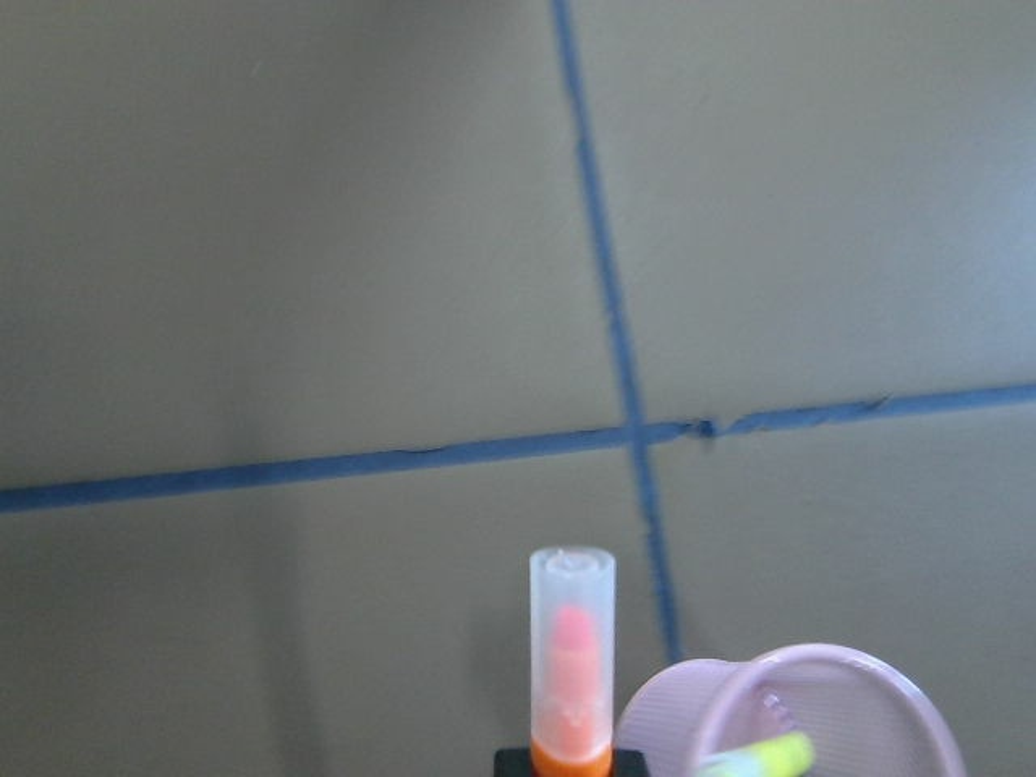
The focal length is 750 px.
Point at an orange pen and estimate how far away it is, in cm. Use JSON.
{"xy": [573, 578], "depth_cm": 14.0}
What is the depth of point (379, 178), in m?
0.390
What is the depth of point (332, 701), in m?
0.304
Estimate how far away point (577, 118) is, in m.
0.421
